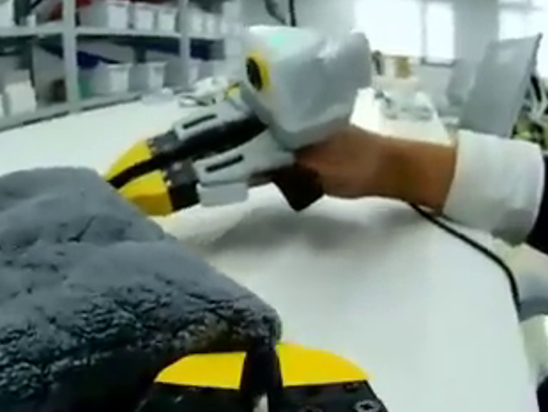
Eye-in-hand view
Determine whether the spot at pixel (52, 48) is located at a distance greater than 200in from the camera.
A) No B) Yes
A) No
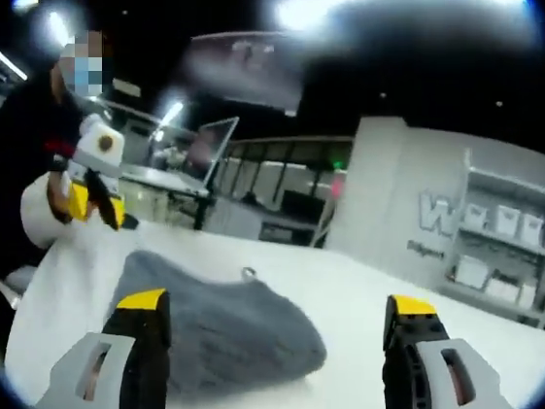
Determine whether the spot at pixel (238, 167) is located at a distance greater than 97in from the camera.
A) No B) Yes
B) Yes
